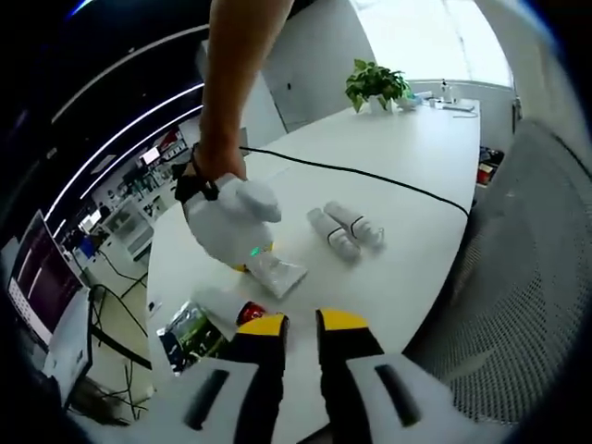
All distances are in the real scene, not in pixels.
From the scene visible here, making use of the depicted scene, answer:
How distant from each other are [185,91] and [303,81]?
2.92 metres

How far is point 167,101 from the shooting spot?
3146mm

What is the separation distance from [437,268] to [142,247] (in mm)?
2044

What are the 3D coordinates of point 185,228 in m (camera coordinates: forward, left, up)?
(0.583, 0.387, -0.022)

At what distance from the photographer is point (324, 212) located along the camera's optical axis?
0.33 metres

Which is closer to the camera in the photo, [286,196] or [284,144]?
[286,196]

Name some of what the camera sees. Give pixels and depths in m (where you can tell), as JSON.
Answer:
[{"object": "table", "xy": [407, 148], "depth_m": 0.487}, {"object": "potted plant", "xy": [375, 85], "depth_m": 0.806}, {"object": "black cable", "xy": [371, 175]}]

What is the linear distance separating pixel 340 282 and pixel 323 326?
6.12 inches

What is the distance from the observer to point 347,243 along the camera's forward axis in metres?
0.26

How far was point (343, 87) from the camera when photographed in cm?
229.8

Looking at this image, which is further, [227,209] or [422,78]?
[422,78]

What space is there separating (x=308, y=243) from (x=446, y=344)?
256 mm

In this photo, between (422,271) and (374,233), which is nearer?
(422,271)

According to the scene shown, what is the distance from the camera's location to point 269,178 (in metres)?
0.65

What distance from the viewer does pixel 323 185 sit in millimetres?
470

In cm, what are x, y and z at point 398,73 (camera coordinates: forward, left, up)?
(79.4, -58.7, 88.4)

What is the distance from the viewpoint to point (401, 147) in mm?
502

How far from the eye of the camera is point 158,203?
73.33 inches
